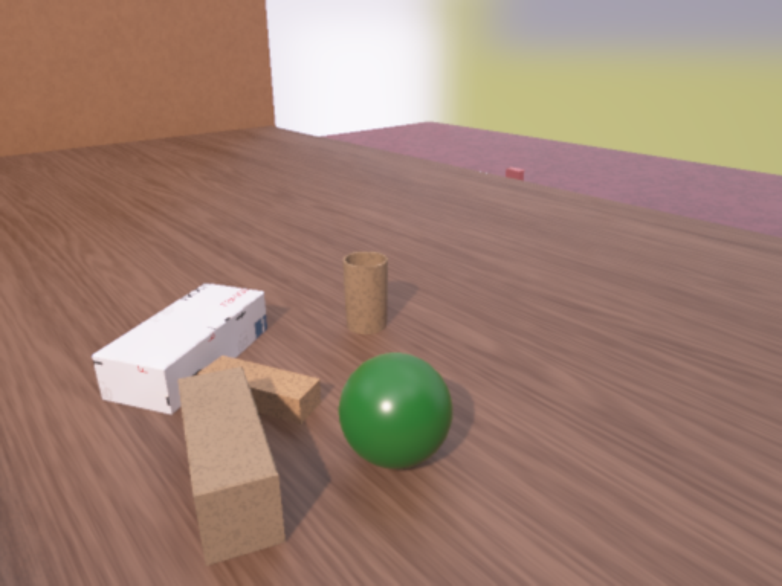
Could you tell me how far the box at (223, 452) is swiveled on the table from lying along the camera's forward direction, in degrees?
22
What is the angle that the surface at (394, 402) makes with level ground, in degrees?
48
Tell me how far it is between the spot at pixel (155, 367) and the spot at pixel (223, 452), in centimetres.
10.2
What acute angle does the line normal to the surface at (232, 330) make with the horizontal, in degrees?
0
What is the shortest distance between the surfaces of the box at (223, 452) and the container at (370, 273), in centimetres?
12.0
